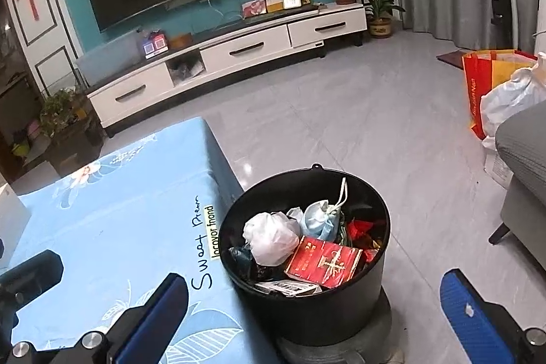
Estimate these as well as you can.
Locate a red box and estimate the distance from the camera (m).
x=325, y=260, 0.367 m

